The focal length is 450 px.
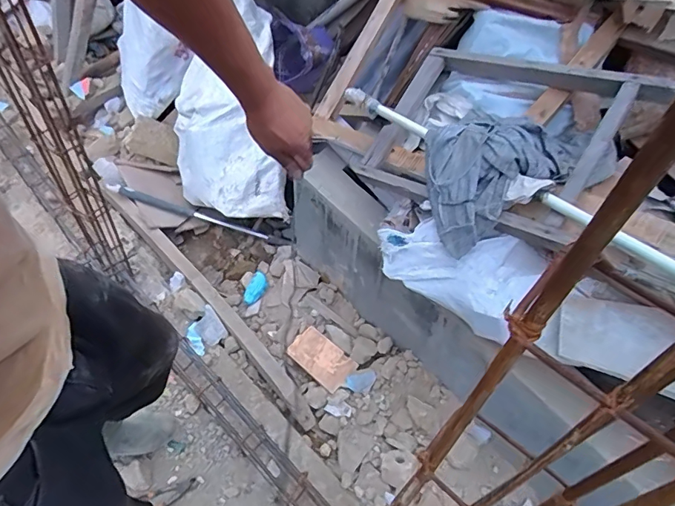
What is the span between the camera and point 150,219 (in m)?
1.572

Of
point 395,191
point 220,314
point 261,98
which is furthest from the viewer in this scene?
point 220,314

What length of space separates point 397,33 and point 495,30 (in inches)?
11.85

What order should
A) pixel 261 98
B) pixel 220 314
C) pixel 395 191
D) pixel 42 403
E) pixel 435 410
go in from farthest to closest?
pixel 220 314
pixel 435 410
pixel 395 191
pixel 261 98
pixel 42 403

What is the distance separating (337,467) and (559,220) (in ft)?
2.861

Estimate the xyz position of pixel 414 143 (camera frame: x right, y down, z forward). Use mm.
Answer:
(189, -270, 1115)

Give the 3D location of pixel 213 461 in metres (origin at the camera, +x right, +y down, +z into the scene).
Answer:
(-0.326, 0.546, 1.187)

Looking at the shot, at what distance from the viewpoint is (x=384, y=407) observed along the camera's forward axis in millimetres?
1274

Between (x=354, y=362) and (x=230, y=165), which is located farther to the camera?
(x=230, y=165)

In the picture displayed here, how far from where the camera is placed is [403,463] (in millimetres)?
1183

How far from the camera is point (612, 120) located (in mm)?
1008

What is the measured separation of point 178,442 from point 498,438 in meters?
0.849

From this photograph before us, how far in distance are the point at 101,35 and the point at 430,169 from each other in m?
2.019

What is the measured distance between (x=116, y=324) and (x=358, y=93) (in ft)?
2.301

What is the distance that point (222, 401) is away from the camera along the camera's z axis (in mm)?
1219

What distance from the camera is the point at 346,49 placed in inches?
57.47

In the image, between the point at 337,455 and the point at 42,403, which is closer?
the point at 42,403

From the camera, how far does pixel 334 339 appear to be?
4.625ft

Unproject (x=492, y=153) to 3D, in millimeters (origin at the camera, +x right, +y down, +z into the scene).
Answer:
(286, -184, 833)

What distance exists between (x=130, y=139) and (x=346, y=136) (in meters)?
0.996

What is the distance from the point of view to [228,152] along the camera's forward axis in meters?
1.501

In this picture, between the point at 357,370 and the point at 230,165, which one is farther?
the point at 230,165

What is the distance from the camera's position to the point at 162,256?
1574 mm
